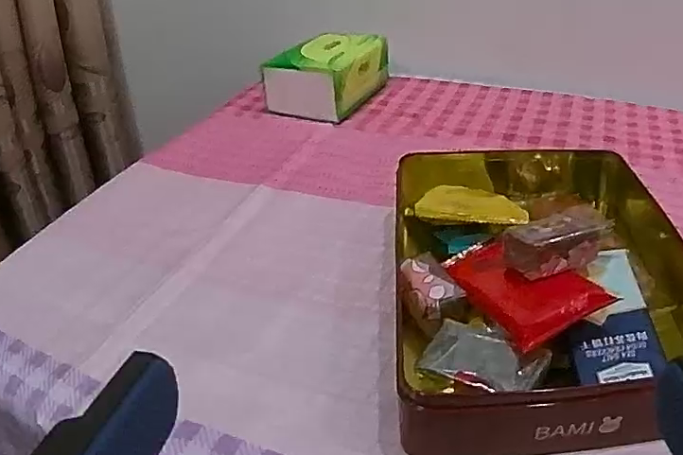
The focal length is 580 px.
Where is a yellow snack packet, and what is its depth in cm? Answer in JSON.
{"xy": [448, 201], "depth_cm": 38.9}
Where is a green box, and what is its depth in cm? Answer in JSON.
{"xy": [322, 78], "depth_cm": 60.3}
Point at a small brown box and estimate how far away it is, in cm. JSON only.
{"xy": [443, 420], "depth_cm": 24.9}
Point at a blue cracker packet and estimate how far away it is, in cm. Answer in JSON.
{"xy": [611, 351], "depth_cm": 29.2}
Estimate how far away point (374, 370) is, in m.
0.324
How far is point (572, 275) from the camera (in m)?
0.320
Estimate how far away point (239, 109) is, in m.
0.662
